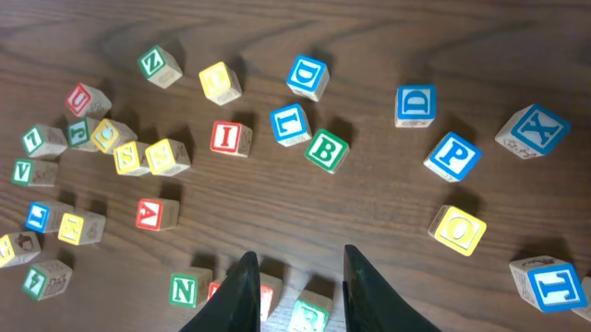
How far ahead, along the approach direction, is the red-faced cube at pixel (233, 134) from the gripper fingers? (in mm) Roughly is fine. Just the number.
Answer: 207
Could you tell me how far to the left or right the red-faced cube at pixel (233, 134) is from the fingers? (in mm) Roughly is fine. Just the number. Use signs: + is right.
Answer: -59
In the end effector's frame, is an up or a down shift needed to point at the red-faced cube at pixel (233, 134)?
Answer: down
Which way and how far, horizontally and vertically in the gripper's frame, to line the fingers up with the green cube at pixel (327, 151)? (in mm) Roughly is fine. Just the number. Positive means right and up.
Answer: [+30, -30]
